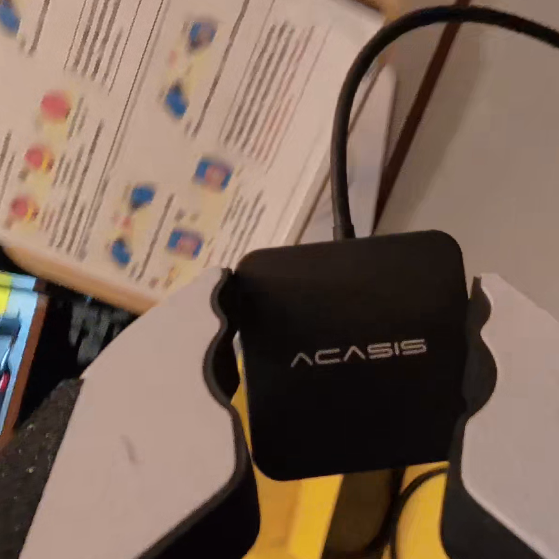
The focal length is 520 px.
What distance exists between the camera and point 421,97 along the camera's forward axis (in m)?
0.50

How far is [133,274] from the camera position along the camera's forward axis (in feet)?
1.55

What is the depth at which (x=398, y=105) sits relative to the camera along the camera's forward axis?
0.53 metres

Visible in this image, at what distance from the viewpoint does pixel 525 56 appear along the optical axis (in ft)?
1.36

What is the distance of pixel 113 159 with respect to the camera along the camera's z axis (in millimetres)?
447

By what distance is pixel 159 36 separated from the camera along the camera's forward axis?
421 mm

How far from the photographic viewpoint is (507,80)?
42.4 centimetres

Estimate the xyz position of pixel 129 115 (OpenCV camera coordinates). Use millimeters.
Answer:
(-112, -127, 437)

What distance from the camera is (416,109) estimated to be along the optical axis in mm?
505

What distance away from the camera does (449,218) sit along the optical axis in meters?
0.44
